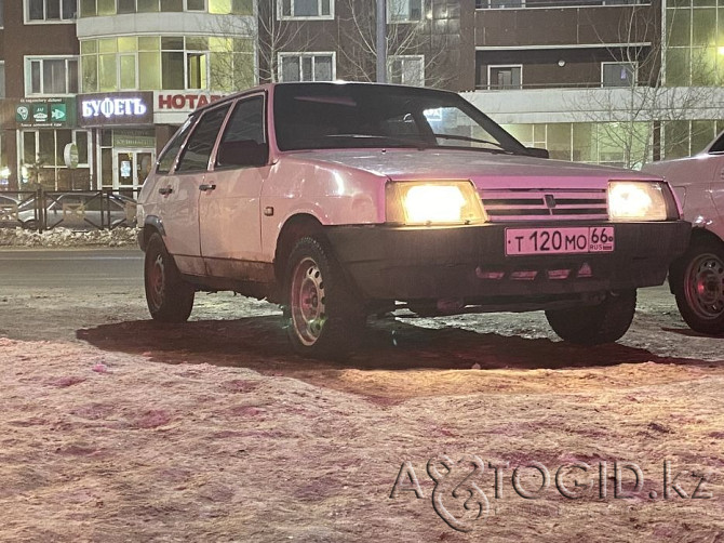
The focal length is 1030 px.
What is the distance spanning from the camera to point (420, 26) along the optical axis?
42.8 meters

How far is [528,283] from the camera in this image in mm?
5441

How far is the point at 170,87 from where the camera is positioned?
140 feet

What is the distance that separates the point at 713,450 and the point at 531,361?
8.07 ft

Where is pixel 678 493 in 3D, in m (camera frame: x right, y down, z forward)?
(0.98, 0.69, 3.21)

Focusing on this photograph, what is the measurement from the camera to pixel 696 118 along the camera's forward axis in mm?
40688

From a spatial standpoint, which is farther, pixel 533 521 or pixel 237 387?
pixel 237 387

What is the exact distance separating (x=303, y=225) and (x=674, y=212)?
2.15 meters

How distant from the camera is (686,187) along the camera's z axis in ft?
23.4

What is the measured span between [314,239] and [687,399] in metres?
2.19

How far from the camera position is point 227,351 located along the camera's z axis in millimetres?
6637

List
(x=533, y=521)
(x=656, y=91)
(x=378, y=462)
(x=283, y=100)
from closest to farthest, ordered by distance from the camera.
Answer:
1. (x=533, y=521)
2. (x=378, y=462)
3. (x=283, y=100)
4. (x=656, y=91)

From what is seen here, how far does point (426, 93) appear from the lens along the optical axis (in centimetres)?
725

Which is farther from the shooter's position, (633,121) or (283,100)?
(633,121)

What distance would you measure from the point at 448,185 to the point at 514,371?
3.60ft

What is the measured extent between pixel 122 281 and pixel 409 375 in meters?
7.64

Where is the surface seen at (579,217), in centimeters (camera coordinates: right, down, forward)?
(118, -29, 558)

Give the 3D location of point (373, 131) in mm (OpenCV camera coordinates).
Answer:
(73, -895, 6609)

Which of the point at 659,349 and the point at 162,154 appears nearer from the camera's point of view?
the point at 659,349

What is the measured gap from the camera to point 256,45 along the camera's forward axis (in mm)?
42125

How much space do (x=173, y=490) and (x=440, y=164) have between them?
2.83 metres

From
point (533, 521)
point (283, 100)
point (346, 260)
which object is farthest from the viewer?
point (283, 100)

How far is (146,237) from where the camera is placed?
836cm
